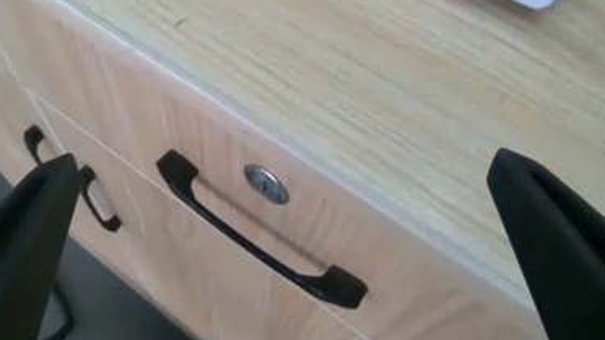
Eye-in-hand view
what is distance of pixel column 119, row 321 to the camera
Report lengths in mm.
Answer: Looks like 1065 mm.
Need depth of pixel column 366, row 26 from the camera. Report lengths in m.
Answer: 0.243 m or so.
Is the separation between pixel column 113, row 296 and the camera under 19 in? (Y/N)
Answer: N
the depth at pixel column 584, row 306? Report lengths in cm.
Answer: Approximately 9.3 cm.
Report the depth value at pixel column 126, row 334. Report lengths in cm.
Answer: The depth is 105.5 cm.
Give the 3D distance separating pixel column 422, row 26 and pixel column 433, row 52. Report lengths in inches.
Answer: That's roughly 0.6 in.
